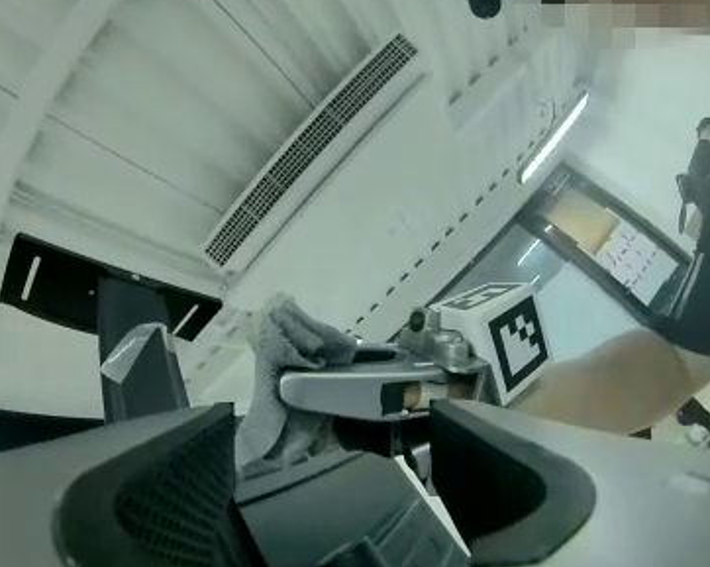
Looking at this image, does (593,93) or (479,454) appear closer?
(479,454)

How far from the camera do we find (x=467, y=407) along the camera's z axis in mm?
82

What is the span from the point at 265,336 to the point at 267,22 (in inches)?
54.77

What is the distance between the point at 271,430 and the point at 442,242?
11.464 feet

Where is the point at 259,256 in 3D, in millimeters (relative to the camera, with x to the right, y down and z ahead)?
(-500, -142, 1505)

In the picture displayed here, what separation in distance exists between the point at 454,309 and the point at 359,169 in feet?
4.419

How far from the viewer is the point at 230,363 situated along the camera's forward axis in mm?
2299

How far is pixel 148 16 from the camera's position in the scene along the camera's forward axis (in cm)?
68.5

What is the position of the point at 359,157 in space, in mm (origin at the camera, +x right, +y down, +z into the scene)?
(28, -614, 1371)

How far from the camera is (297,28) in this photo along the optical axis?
1029mm

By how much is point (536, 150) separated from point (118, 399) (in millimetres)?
3111

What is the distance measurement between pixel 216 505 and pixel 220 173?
1536 mm

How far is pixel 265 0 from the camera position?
0.875 meters

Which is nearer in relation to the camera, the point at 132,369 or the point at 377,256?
the point at 132,369

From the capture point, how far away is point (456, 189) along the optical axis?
279.7 centimetres

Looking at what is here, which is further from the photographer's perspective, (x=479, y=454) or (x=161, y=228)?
(x=161, y=228)

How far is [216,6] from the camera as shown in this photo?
2.610ft

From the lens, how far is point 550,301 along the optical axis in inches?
124.74

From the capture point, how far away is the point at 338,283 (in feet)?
9.145

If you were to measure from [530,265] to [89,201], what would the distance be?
13.482 ft

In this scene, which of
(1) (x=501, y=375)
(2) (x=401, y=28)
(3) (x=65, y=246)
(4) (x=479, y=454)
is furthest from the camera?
(2) (x=401, y=28)

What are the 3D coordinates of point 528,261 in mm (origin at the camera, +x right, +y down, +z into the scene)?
(2151, -243, 3405)

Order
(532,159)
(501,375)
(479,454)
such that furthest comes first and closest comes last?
(532,159), (501,375), (479,454)
